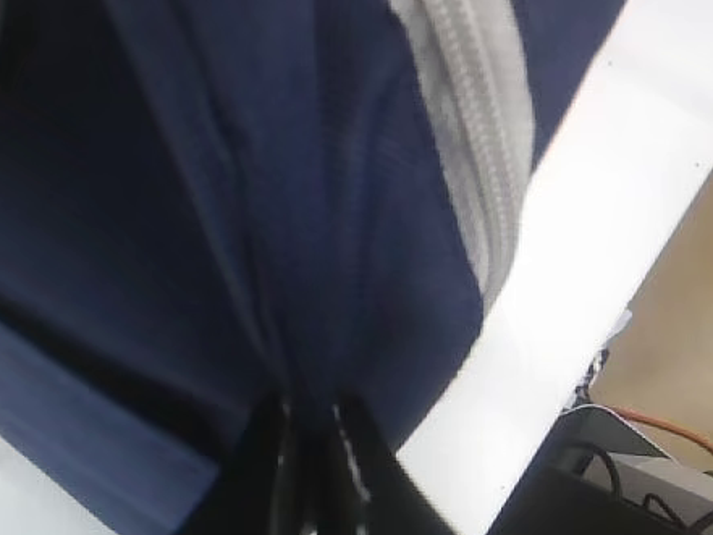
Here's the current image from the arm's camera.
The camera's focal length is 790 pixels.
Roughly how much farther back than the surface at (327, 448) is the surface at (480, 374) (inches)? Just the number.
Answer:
8.0
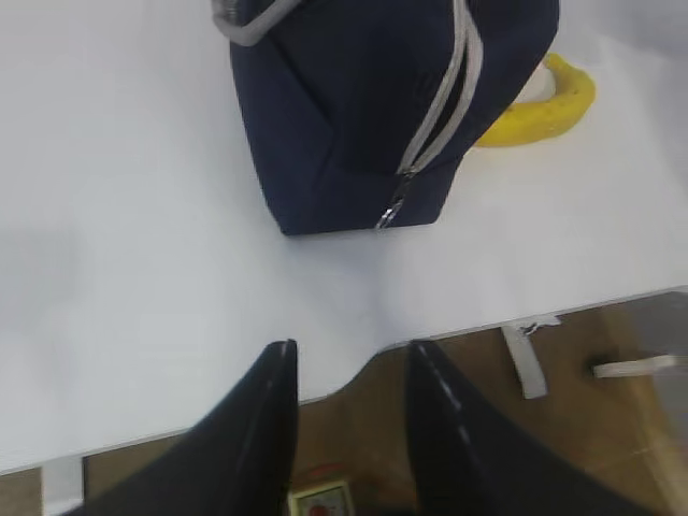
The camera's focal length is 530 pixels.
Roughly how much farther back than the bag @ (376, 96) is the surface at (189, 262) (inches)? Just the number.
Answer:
4.0
